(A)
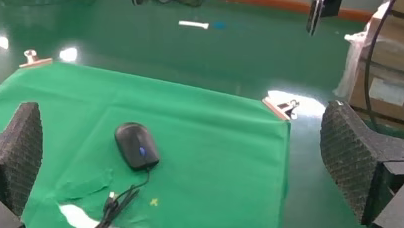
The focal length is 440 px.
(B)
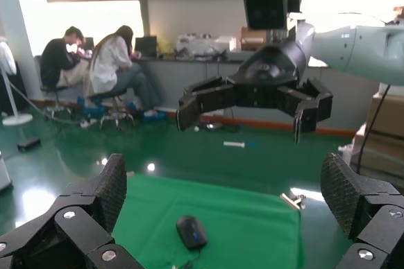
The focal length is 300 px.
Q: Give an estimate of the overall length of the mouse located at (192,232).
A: 3.5 inches
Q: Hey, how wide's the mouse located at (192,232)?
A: 2.3 inches
